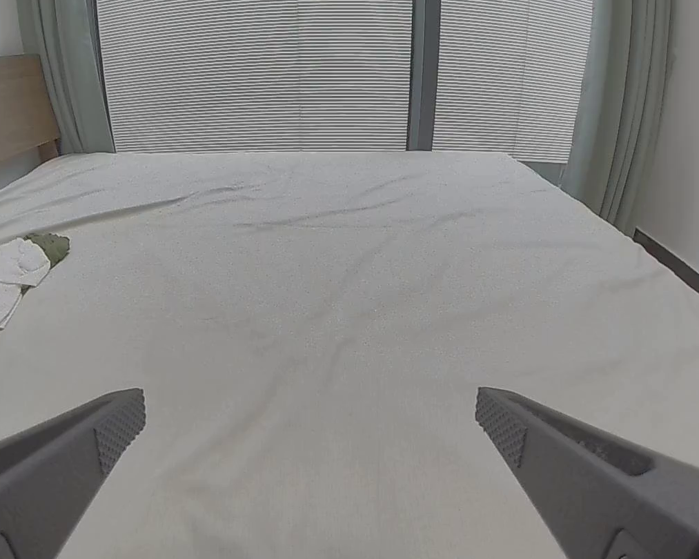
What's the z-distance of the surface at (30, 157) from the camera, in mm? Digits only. 1109
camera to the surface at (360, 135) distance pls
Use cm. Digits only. 144.9
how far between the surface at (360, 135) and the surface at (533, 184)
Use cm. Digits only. 74.2
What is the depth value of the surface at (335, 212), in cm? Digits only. 82.1
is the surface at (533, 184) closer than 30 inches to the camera nope
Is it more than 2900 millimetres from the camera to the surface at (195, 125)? nope
